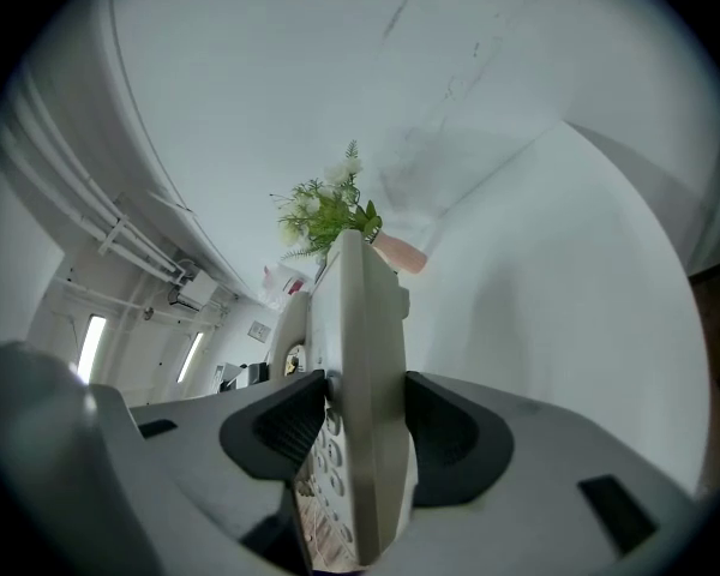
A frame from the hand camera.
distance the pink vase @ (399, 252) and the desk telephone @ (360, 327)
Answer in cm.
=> 33 cm.
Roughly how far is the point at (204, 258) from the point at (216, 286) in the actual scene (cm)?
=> 88 cm.
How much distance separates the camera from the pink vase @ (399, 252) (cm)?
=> 40 cm.
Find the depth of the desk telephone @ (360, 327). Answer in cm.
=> 10 cm.
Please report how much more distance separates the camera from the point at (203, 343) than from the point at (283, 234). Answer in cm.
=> 348 cm.
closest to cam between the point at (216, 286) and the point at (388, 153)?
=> The point at (388, 153).
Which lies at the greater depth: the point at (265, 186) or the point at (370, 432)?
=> The point at (265, 186).
